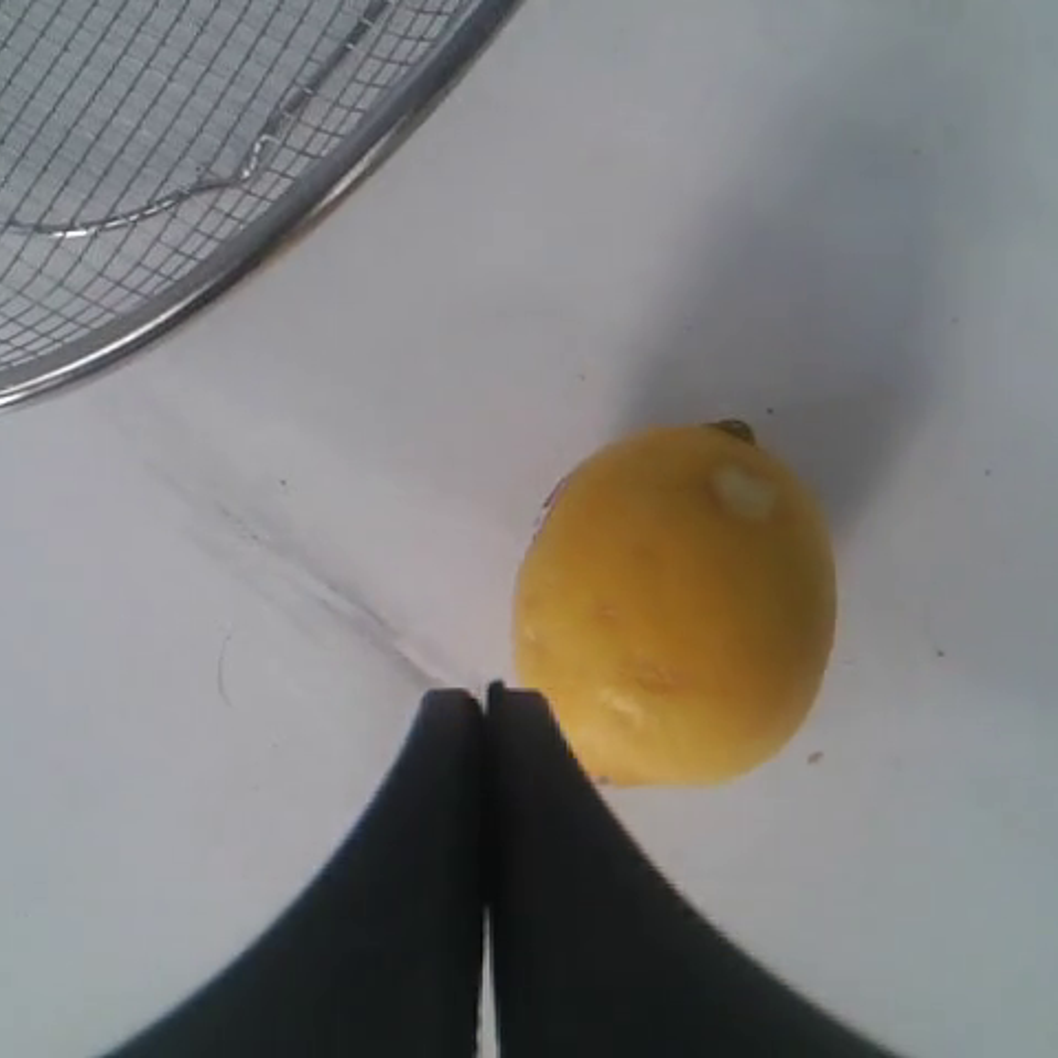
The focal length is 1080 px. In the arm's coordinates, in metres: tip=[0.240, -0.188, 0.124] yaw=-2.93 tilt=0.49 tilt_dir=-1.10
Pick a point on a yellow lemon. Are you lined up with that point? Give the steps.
Yellow lemon: pixel (675, 602)
Going straight down, the gripper lands at: (546, 687)
Error right in the picture ≈ 0.024 m
Error up in the picture ≈ 0.018 m
Picture right, in the arm's axes = (cos(yaw), sin(yaw)) = (cos(-2.93), sin(-2.93)) = (-0.978, -0.210)
Picture up, in the arm's axes = (-sin(yaw), cos(yaw)) = (0.210, -0.978)
Move = error right × picture right + error up × picture up = 0.024 × (-0.978, -0.210) + 0.018 × (0.210, -0.978) = (-0.020, -0.023) m
New position = tip + move = (0.240, -0.188) + (-0.020, -0.023) = (0.220, -0.211) m
Length of the move = √((-0.020)² + (-0.023)²) = 0.030 m
Lined up (within 0.02 m)? 0.030 ≥ 0.02, so no
